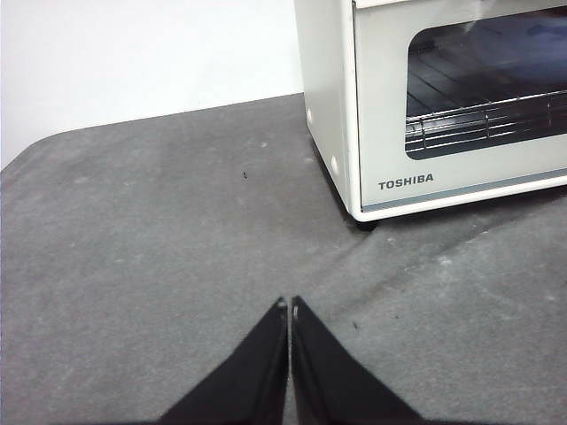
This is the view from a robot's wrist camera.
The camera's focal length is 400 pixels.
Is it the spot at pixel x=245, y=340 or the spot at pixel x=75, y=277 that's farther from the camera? Looks like the spot at pixel x=75, y=277.
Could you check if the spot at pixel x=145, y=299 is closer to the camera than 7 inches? nope
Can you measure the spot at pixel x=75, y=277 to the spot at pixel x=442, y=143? About 12.3 inches apart.
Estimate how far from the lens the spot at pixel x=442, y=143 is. Maybe 11.4 inches.
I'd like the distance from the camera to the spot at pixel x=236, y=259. It's 13.2 inches away.
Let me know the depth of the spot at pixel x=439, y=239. It's roughly 12.8 inches from the lens.
